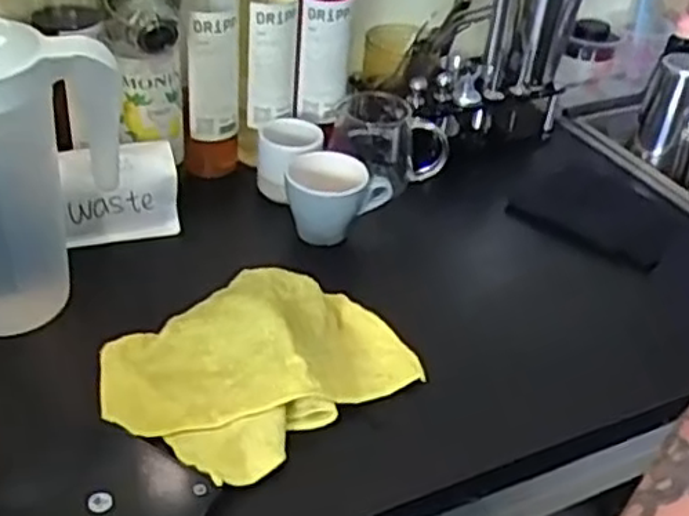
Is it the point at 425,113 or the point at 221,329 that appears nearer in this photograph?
the point at 221,329

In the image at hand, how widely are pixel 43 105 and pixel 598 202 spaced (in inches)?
24.58

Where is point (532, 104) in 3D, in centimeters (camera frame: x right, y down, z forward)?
(23.4, -19.3, 104.7)

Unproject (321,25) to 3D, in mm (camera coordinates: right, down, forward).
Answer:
(-25, -242, 862)

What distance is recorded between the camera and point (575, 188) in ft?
3.221

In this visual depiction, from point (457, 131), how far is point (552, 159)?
123 mm

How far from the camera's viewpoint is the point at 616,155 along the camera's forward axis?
42.38 inches

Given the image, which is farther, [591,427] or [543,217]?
[543,217]

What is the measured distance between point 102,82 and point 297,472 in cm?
31.9

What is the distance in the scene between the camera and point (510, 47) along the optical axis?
1068 mm

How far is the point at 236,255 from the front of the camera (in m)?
0.849

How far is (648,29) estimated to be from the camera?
1155 mm

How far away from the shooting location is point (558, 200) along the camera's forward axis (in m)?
0.959

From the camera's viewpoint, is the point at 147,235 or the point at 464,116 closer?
the point at 147,235

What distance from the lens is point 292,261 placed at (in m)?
0.868

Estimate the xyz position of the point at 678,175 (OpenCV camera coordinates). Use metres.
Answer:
(0.414, -0.102, 1.049)

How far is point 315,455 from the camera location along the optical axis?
61.0 cm

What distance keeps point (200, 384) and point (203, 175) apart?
1.000 ft

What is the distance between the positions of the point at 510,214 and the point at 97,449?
1.694 ft

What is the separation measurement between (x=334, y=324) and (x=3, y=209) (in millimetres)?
285

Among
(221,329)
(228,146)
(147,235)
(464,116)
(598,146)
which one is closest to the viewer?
(221,329)

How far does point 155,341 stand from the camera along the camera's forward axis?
66.0 cm

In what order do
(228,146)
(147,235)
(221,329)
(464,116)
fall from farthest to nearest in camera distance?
1. (464,116)
2. (228,146)
3. (147,235)
4. (221,329)
